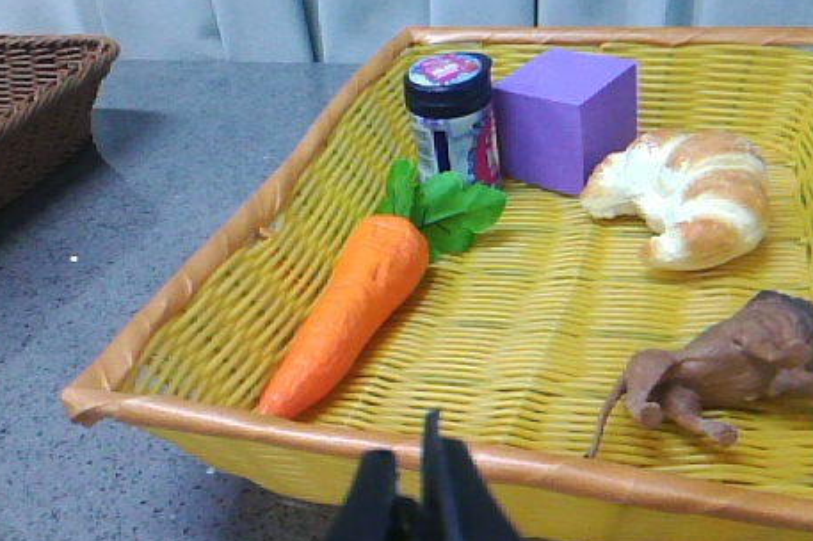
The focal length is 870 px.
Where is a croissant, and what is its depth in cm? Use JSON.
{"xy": [696, 185], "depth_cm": 43.1}
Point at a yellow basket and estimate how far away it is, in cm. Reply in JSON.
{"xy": [515, 339], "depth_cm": 40.4}
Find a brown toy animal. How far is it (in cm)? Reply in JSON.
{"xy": [767, 351], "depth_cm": 33.0}
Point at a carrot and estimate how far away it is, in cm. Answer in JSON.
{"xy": [427, 221], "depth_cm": 46.2}
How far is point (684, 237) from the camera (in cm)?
42.0
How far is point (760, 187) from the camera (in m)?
0.429
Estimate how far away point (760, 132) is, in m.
0.542
